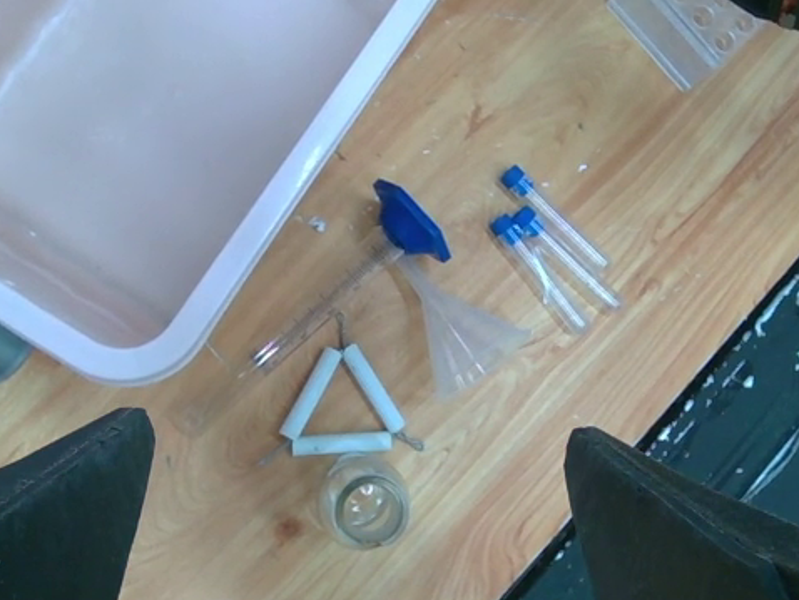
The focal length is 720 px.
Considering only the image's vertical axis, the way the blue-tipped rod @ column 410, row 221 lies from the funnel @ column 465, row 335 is up.
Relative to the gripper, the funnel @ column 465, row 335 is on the right.
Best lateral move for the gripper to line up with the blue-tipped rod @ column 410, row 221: right.
